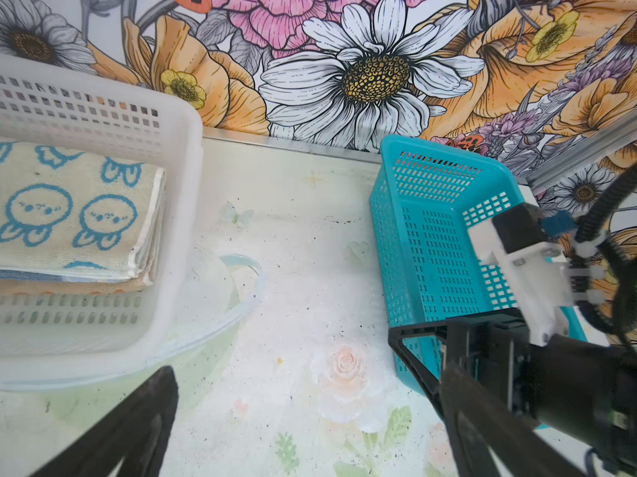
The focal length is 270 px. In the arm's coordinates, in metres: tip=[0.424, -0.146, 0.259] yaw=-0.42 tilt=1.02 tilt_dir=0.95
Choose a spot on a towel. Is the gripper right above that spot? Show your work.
Towel: at (42, 209)
Where the gripper would land: (240, 391)
Error right in the image: about -0.213 m
Error up in the image: about 0.148 m
Image right, in the arm's axes = (cos(yaw), sin(yaw)) = (cos(-0.42), sin(-0.42)) = (0.913, -0.408)
Image up, in the arm's axes = (-sin(yaw), cos(yaw)) = (0.408, 0.913)
Move = error right * image right + error up * image up = -0.213 * (0.913, -0.408) + 0.148 * (0.408, 0.913) = (-0.134, 0.222) m
New position = tip + move = (0.424, -0.146) + (-0.134, 0.222) = (0.290, 0.076) m
Length of the move = sqrt((-0.134)^2 + 0.222^2) = 0.259 m
Lined up (within 0.02 m)? 0.259 >= 0.02, so no
